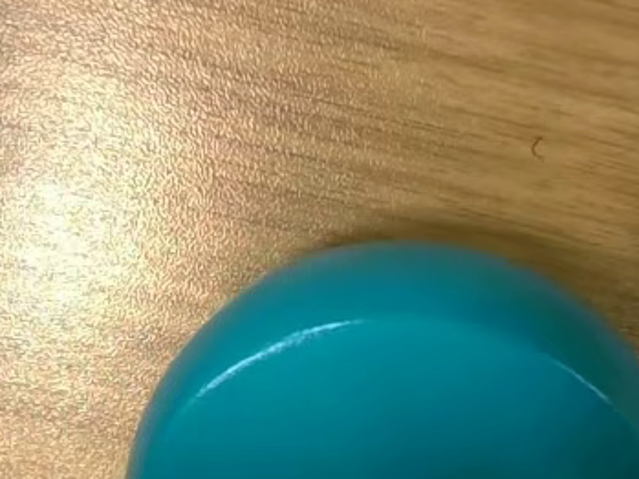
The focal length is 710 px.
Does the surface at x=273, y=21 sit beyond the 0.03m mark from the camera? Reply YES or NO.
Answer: YES
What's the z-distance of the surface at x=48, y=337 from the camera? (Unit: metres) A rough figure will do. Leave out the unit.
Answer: 0.09
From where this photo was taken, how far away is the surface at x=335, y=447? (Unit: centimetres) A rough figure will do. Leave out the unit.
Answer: 7
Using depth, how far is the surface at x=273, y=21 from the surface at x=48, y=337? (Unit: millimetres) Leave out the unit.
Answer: 47
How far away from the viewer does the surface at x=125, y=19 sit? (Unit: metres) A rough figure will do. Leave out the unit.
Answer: 0.08
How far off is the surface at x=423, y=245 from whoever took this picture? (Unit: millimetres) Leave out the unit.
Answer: 76
